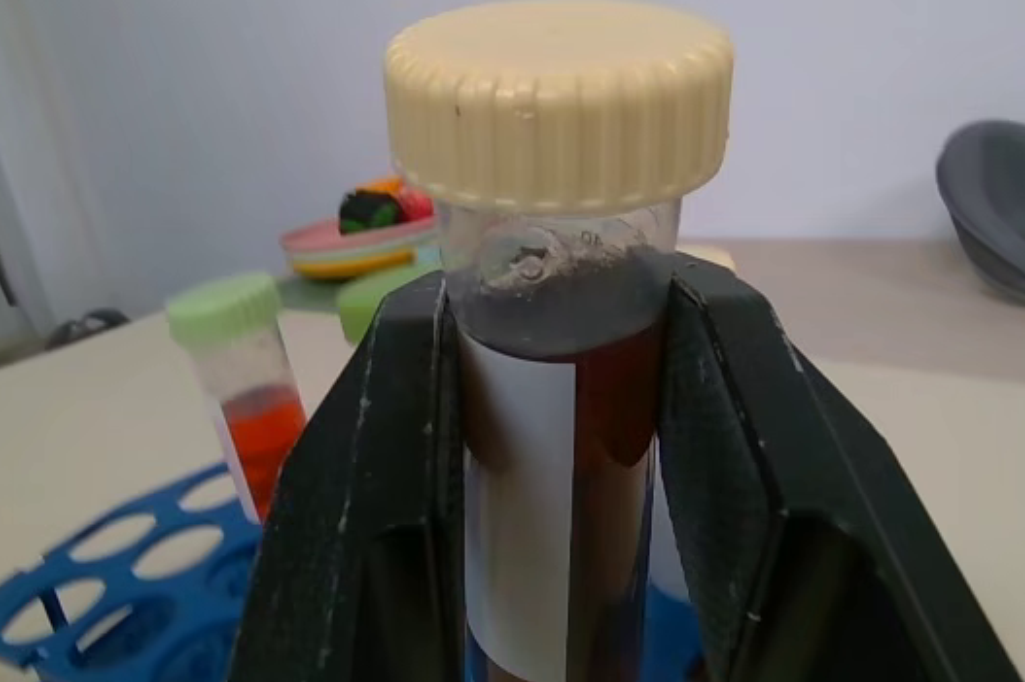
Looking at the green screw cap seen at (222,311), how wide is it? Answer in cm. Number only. 3
